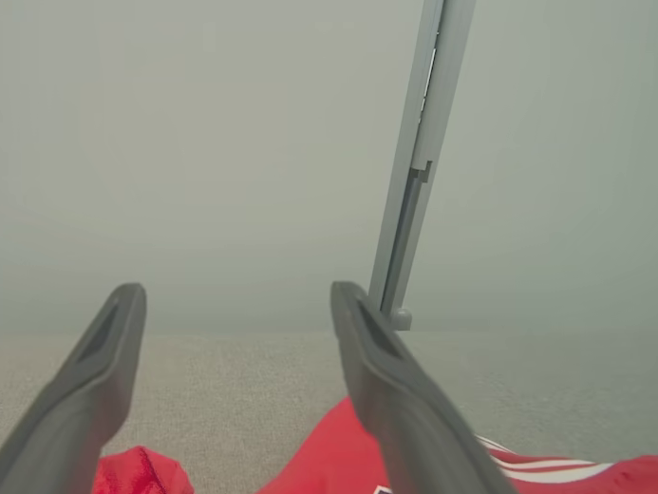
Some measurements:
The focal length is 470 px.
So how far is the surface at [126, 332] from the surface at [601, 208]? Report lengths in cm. 94.3
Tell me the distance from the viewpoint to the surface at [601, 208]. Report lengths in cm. 88.0
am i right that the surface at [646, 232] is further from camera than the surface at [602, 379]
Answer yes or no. Yes
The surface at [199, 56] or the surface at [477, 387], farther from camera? surface at [199, 56]
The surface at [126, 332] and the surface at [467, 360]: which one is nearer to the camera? surface at [126, 332]
